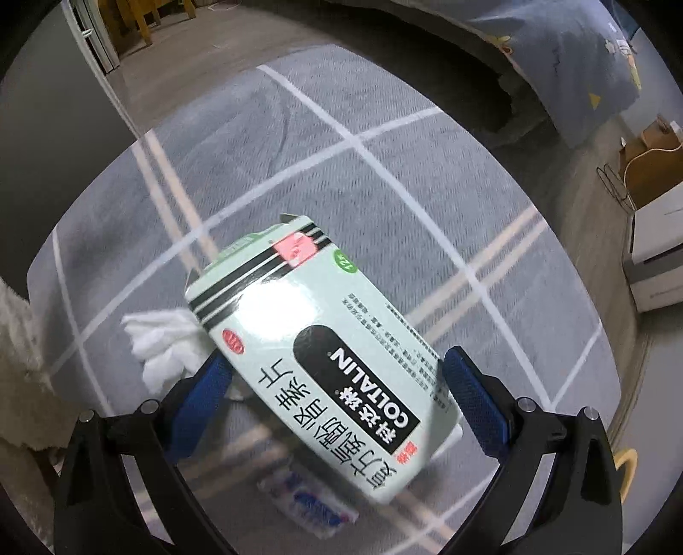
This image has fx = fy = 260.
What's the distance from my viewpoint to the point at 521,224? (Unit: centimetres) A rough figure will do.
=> Its depth is about 16 cm.
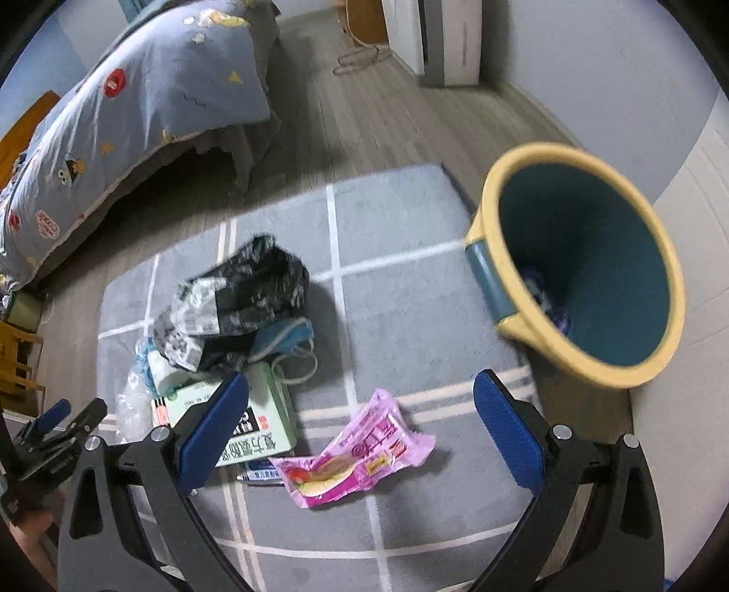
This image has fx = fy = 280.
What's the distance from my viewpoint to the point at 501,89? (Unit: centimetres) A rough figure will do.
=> Its depth is about 65 cm.
